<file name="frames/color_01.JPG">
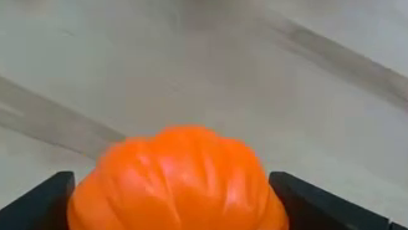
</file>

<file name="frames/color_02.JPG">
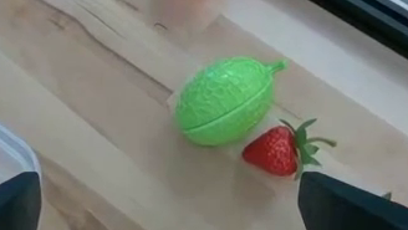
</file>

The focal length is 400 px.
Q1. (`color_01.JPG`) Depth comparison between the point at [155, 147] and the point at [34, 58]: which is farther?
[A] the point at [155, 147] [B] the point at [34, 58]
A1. B

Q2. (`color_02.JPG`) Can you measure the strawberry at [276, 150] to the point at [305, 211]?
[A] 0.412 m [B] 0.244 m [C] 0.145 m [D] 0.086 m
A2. C

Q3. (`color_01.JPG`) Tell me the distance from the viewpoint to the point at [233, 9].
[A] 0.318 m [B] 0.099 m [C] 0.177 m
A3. C

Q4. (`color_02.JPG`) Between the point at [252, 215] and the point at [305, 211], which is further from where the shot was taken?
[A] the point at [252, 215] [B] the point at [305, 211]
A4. A

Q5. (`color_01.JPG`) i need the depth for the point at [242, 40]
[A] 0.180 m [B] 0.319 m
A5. A

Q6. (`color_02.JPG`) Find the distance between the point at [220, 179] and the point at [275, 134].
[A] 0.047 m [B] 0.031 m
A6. A

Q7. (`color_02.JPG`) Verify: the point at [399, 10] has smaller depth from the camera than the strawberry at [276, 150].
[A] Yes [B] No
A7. B

